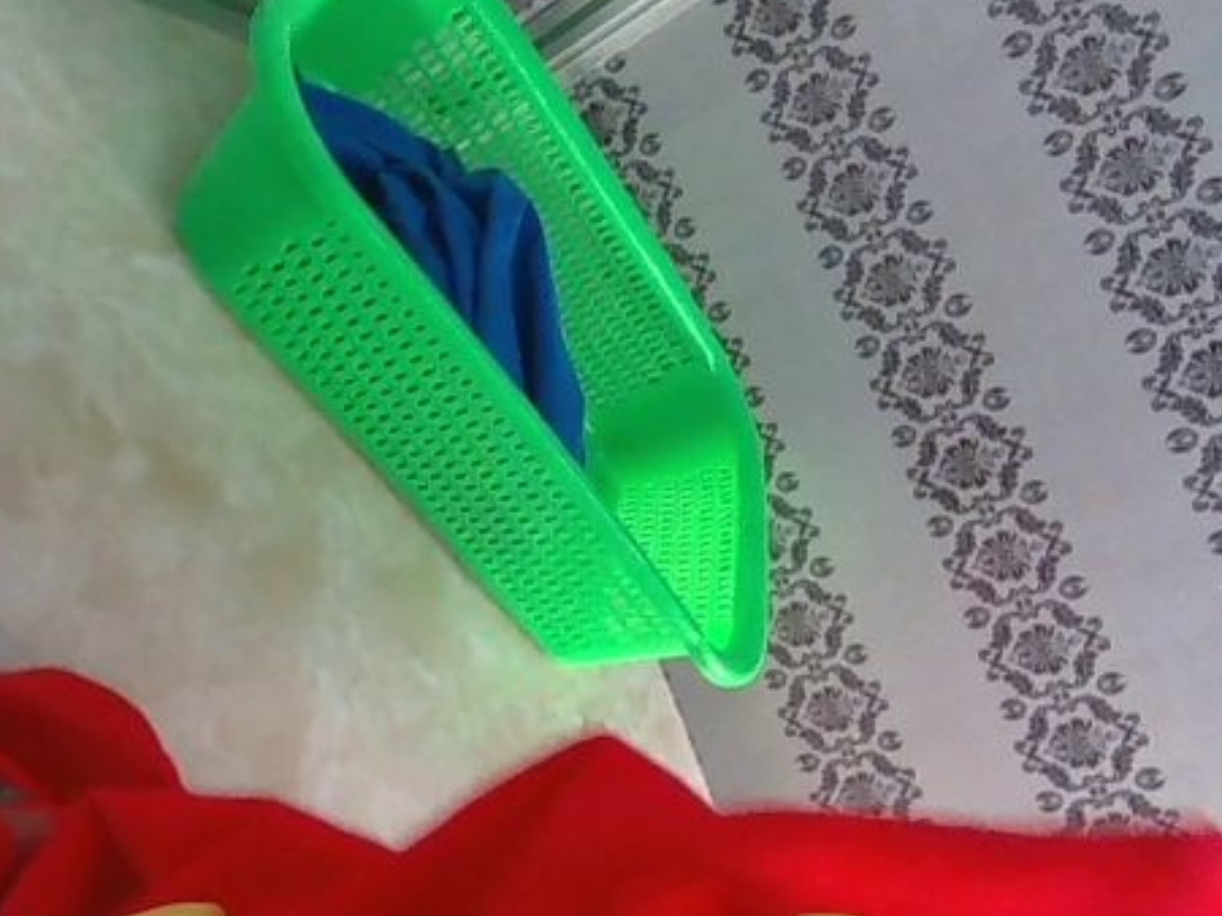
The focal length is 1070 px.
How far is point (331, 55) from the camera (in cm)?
53.8
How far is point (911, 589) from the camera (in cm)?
66.3
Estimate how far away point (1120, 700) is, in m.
0.615
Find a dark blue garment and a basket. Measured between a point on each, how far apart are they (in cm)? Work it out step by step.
Dark blue garment: pixel (467, 226), depth ≈ 48.3 cm
Basket: pixel (621, 554), depth ≈ 45.7 cm
Offset in the image plane ≈ 16.3 cm
Depth offset = 48.3 − 45.7 = 2.6 cm
Straight-line distance = √(offset in the image plane² + depth offset²) = √(16.3² + 2.6²) = 16.5 cm
